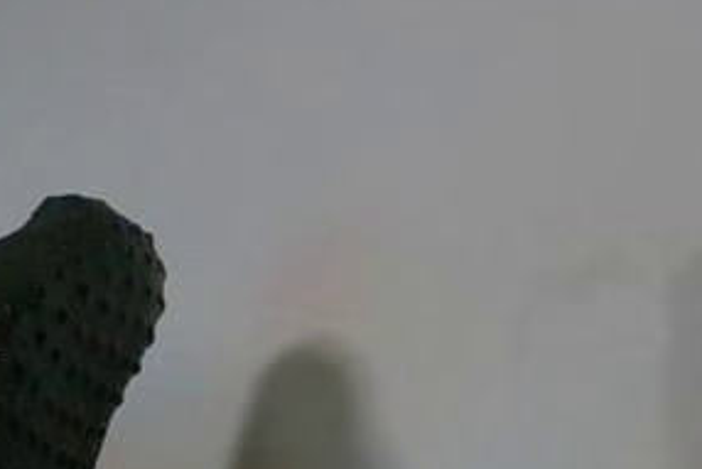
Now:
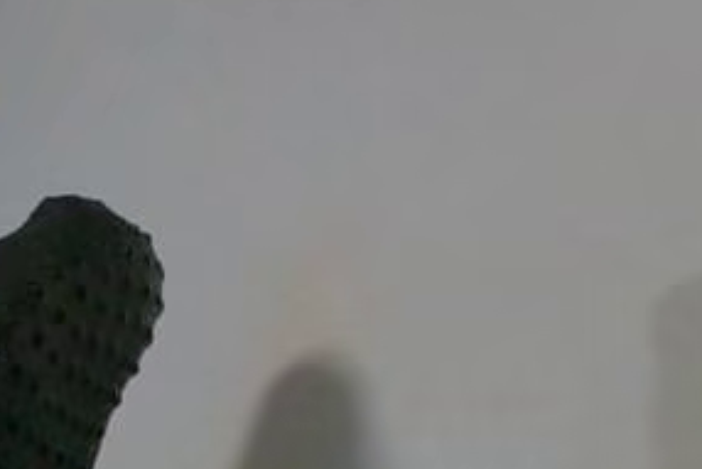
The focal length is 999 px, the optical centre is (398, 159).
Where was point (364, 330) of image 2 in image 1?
[562, 220]
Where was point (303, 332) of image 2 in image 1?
[493, 216]
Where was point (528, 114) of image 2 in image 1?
out of view
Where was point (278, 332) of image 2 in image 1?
[466, 214]
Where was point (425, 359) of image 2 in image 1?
[631, 258]
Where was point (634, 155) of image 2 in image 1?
out of view
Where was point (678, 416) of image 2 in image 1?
out of view
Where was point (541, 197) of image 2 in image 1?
out of view
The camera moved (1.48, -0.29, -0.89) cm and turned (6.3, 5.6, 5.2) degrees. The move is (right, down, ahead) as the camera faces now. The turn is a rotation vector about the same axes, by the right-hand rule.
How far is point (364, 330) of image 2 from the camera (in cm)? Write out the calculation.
Match in image 1: (562, 220)
Lens distortion: small
Without the rotation = (562, 220) rotated by (-6.3, -5.6, -5.2) degrees = (474, 319)
Parallax in x = 474 - 364 = 110 px
Pixels from centre = 474 - 398 = 76 px
Depth = (focal length * move right - pixels from centre * move ahead) / parallax = (999 * 1.48 - 76 * (-0.89)) / 110 = (1478.52 - (-67.64)) / 110 = 1546.16 / 110 = 14.1 cm
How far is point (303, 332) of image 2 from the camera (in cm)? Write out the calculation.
Match in image 1: (493, 216)
Lens distortion: small
Without the rotation = (493, 216) rotated by (-6.3, -5.6, -5.2) degrees = (405, 322)
Parallax in x = 405 - 303 = 102 px
Pixels from centre = 405 - 398 = 7 px
Depth = (focal length * move right - pixels from centre * move ahead) / parallax = (999 * 1.48 - 7 * (-0.89)) / 102 = (1478.52 - (-6.23)) / 102 = 1484.75 / 102 = 14.6 cm
